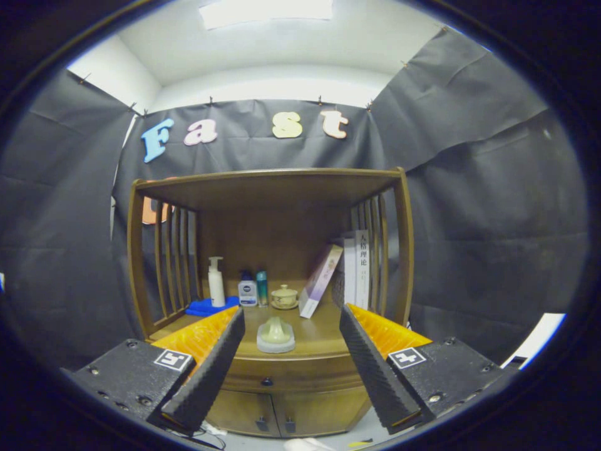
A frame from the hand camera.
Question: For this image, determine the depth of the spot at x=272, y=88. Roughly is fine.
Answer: 111 cm.

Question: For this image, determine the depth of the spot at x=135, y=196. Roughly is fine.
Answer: 32 cm.

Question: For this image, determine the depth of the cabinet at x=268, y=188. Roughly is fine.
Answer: 41 cm.

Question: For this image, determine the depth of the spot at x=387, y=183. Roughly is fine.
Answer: 38 cm.

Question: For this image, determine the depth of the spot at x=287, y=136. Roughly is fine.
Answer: 106 cm.

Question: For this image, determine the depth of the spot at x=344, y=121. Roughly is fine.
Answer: 112 cm.

